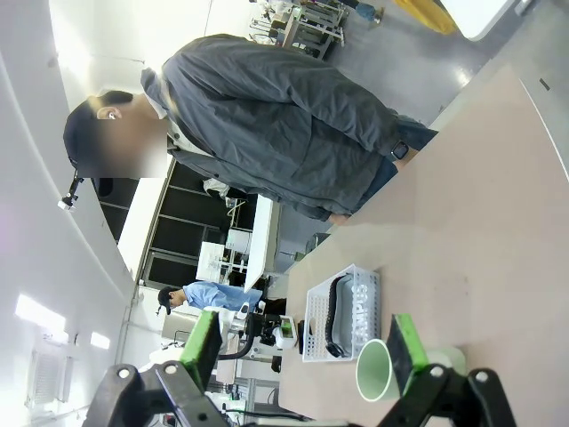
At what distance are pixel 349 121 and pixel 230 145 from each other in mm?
293

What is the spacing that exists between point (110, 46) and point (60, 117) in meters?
2.525

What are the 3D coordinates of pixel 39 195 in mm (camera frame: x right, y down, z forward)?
(-1926, -192, 2009)

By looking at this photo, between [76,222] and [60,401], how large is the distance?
6.475ft

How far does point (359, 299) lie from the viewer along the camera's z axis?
0.670m

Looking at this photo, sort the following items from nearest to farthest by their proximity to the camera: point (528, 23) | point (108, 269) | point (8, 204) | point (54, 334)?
point (528, 23), point (8, 204), point (54, 334), point (108, 269)

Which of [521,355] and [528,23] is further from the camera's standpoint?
[528,23]

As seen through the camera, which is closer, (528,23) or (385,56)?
(528,23)

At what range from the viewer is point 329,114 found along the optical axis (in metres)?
0.664

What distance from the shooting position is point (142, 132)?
2.413 feet

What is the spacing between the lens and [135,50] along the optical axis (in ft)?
12.814

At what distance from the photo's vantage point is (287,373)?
1.140 metres

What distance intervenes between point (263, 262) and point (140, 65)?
3865 mm

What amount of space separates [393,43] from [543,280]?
9.295 feet

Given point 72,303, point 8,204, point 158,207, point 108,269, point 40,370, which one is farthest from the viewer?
point 158,207

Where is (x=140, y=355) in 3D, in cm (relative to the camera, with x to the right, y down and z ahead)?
(-258.6, 242.0, 500.8)

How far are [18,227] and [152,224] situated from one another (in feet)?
12.948

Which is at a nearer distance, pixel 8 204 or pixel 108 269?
pixel 8 204

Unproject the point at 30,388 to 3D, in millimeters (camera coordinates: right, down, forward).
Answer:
(-2214, 1467, 1881)

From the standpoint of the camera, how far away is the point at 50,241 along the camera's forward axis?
2311 mm

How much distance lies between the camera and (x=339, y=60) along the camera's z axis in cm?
390.9

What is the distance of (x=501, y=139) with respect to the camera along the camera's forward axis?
42.9 cm

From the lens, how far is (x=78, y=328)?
10.212ft
